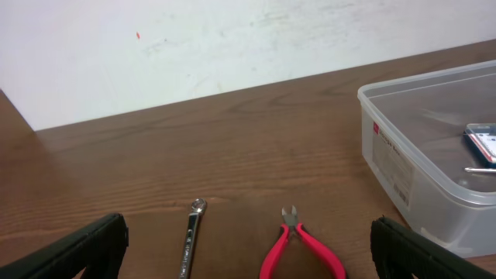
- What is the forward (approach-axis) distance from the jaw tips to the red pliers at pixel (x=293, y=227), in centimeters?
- 13.7 cm.
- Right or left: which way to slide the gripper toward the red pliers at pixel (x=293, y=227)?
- Right.
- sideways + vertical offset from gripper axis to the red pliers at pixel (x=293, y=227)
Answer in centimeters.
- 4.9 cm to the right and 13.7 cm down.
